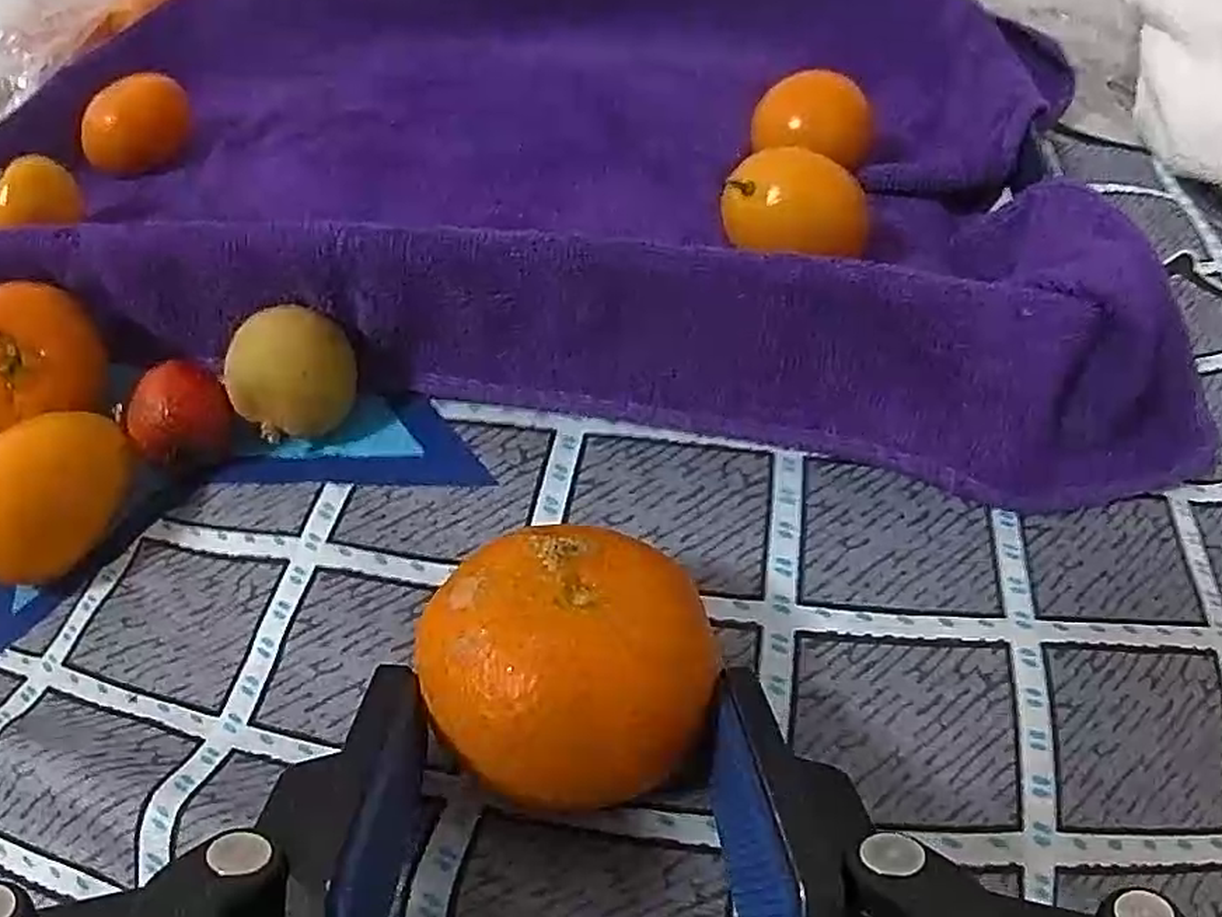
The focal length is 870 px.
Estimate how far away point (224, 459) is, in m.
0.174
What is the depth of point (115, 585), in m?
0.155
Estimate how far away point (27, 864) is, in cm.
11.3
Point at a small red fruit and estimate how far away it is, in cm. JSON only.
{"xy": [178, 418], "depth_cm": 16.3}
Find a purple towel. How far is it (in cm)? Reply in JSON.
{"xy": [481, 159], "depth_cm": 24.2}
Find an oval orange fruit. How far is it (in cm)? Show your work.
Position in the image: (566, 658)
Edge pixels: (431, 716), (705, 617)
Size in pixels = √((705 − 431)² + (716 − 617)²) = 291 px
Actual size ≈ 3.7 cm
Distance = focal length × actual size / size in pixels = 870 × 3.7 / 291 = 11.1 cm
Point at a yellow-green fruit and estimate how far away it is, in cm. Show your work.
Position in the image: (286, 373)
Edge pixels: (287, 304), (291, 436)
Size in pixels = √((291 − 287)² + (436 − 304)²) = 132 px
Actual size ≈ 2.7 cm
Distance = focal length × actual size / size in pixels = 870 × 2.7 / 132 = 17.8 cm
